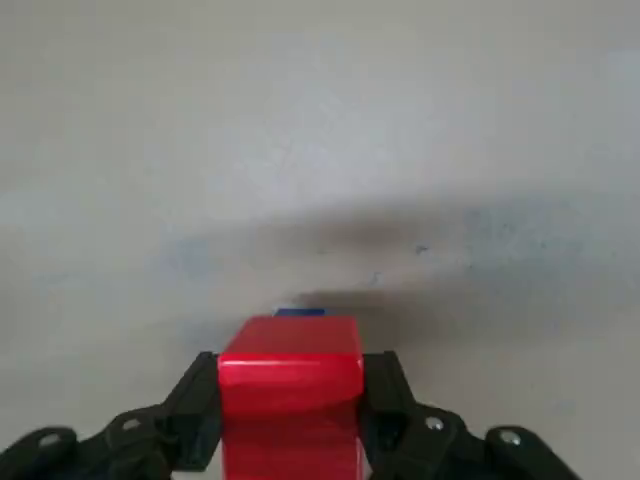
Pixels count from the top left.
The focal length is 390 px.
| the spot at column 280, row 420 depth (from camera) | 12.4 cm |
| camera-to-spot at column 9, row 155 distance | 25.2 cm |
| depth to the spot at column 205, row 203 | 24.7 cm |
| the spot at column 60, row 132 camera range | 24.7 cm |
